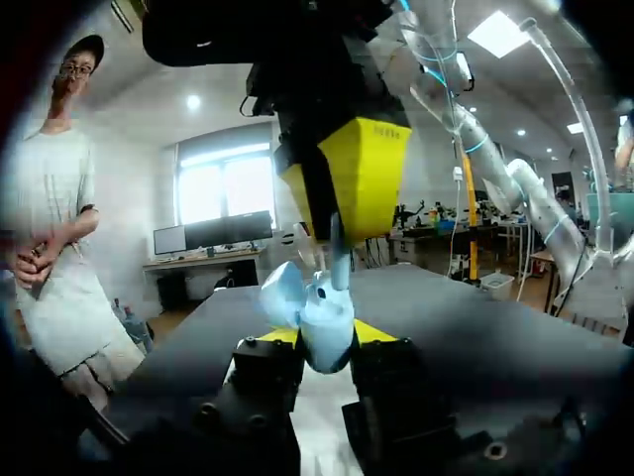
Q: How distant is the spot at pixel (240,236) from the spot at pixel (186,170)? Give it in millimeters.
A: About 1500 mm, straight-line.
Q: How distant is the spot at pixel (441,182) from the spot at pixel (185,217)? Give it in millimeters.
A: About 3931 mm, straight-line.
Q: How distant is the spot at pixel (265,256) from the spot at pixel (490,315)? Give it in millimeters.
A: About 2554 mm, straight-line.
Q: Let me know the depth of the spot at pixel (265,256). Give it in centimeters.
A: Maybe 258.3 cm.
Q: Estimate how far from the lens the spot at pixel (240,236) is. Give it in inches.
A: That's 91.9 in.
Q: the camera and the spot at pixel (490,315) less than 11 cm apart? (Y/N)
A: N
